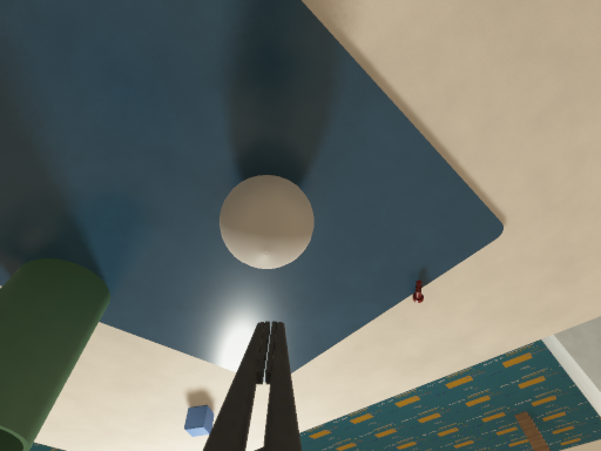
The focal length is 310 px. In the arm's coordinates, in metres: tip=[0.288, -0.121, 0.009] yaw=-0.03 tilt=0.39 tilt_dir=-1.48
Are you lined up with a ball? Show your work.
Ball: pixel (267, 221)
Where the gripper would land: (272, 245)
Error right in the image ≈ -0.002 m
Error up in the image ≈ 0.013 m
Image right, in the arm's axes = (cos(yaw), sin(yaw)) = (cos(-0.03), sin(-0.03)) = (1.000, -0.030)
Image up, in the arm's axes = (-sin(yaw), cos(yaw)) = (0.030, 1.000)
Move = error right × image right + error up × image up = -0.002 × (1.000, -0.030) + 0.013 × (0.030, 1.000) = (-0.002, 0.013) m
Goal = tip + move = (0.288, -0.121) + (-0.002, 0.013) = (0.286, -0.108) m
Distance to move = √((-0.002)² + 0.013²) = 0.013 m
Lined up (within 0.02 m)? 0.013 < 0.02, so yes
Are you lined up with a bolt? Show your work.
Bolt: pixel (417, 293)
Where the gripper would land: (272, 245)
Error right in the image ≈ 0.121 m
Error up in the image ≈ -0.101 m
Image right, in the arm's axes = (cos(yaw), sin(yaw)) = (cos(-0.03), sin(-0.03)) = (1.000, -0.030)
Image up, in the arm's axes = (-sin(yaw), cos(yaw)) = (0.030, 1.000)
Move = error right × image right + error up × image up = 0.121 × (1.000, -0.030) + (-0.101) × (0.030, 1.000) = (0.118, -0.105) m
Goal = tip + move = (0.288, -0.121) + (0.118, -0.105) = (0.406, -0.226) m
Distance to move = √(0.118² + (-0.105)²) = 0.158 m
Lined up (within 0.02 m)? 0.158 ≥ 0.02, so no
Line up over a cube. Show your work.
Cube: pixel (198, 421)
Where the gripper would land: (272, 245)
Error right in the image ≈ -0.101 m
Error up in the image ≈ -0.302 m
Image right, in the arm's axes = (cos(yaw), sin(yaw)) = (cos(-0.03), sin(-0.03)) = (1.000, -0.030)
Image up, in the arm's axes = (-sin(yaw), cos(yaw)) = (0.030, 1.000)
Move = error right × image right + error up × image up = -0.101 × (1.000, -0.030) + (-0.302) × (0.030, 1.000) = (-0.110, -0.299) m
Goal = tip + move = (0.288, -0.121) + (-0.110, -0.299) = (0.178, -0.420) m
Distance to move = √((-0.110)² + (-0.299)²) = 0.319 m
Lined up before moving (within 0.02 m)? 0.319 ≥ 0.02, so no
